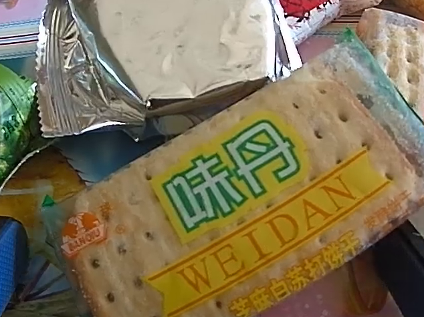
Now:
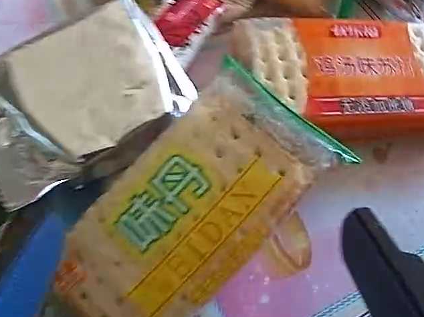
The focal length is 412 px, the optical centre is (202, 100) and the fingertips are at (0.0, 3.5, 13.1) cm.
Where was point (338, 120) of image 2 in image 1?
out of view
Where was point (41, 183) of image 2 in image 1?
[93, 117]
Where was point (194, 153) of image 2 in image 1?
[288, 124]
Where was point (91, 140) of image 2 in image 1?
[167, 85]
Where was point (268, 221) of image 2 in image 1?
[359, 233]
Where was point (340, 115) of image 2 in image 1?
out of view
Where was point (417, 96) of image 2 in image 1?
out of view
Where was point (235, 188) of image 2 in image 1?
[328, 180]
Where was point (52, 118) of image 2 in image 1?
[128, 50]
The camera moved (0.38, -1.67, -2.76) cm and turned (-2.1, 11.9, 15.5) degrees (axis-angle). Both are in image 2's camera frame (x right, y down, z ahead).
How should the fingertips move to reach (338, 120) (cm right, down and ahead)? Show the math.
In image 1: out of view, so can't triangulate
Depth by eye ≈ 15.1 cm
Right of the camera ≈ 5.2 cm
Down from the camera ≈ 0.7 cm
Offset = (right, down, depth) - fingertips = (5.2, 0.7, 15.1) - (0.0, 3.5, 13.1) = (5.2, -2.8, 2.0) cm
Between the fingers? no
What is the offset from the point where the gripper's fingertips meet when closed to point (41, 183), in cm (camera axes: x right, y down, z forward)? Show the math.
In image 1: (93, 117)
Lens distortion: too large to triangulate
Depth by eye ≈ 13.6 cm
Right of the camera ≈ -5.7 cm
Down from the camera ≈ 2.9 cm
Offset = (right, down, depth) - fingertips = (-5.7, 2.9, 13.6) - (0.0, 3.5, 13.1) = (-5.7, -0.6, 0.5) cm
Between the fingers? no
